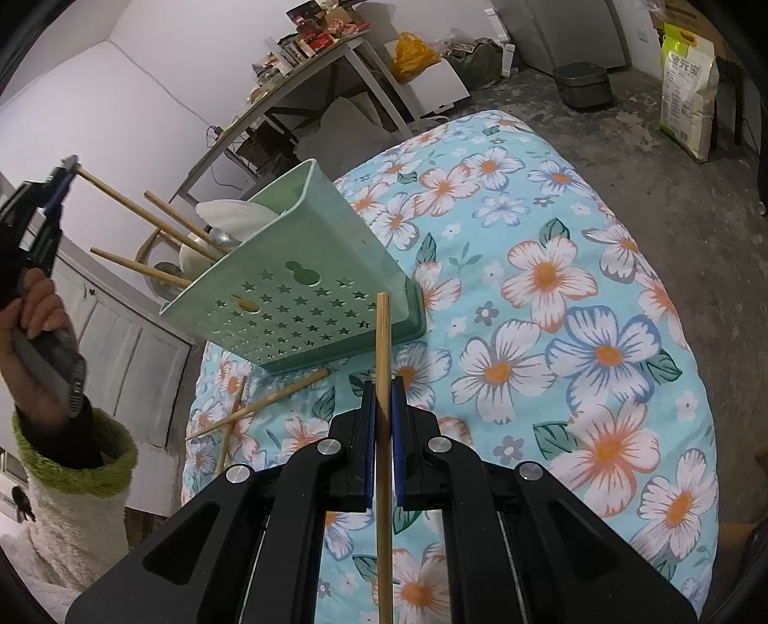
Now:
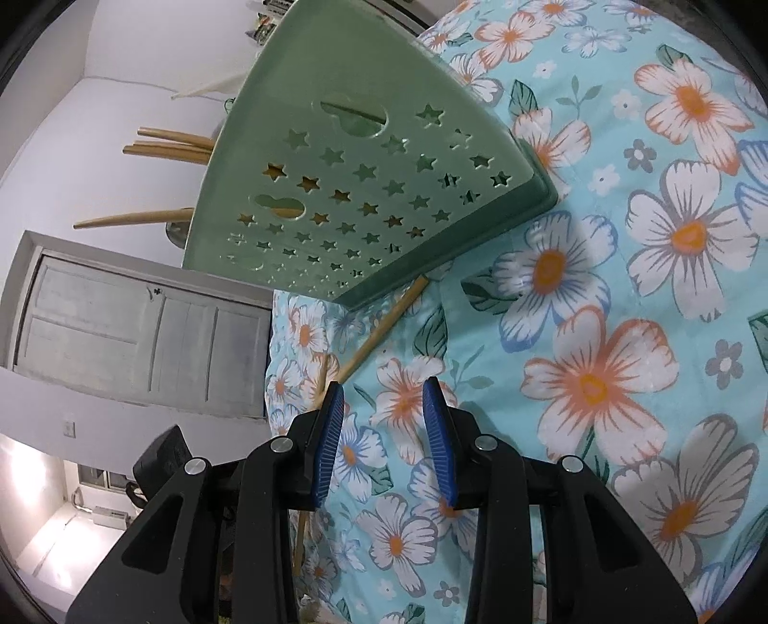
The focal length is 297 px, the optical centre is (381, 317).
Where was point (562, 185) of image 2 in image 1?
[430, 323]
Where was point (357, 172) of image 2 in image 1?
[296, 300]
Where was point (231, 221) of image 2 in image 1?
[209, 301]
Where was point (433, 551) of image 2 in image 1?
hidden
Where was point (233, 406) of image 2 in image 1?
[138, 430]
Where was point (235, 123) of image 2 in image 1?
[234, 256]
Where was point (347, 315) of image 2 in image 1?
[267, 377]
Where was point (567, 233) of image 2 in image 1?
[421, 357]
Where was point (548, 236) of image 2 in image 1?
[409, 357]
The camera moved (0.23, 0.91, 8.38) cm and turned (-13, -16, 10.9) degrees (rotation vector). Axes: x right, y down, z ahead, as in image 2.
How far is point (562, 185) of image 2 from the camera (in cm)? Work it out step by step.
In image 1: (430, 323)
Lens distortion: too large to triangulate
Depth by eye ≈ 11.5 cm
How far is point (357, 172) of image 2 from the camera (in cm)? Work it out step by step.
In image 1: (296, 300)
Lens distortion: too large to triangulate
Depth by eye ≈ 11.1 cm
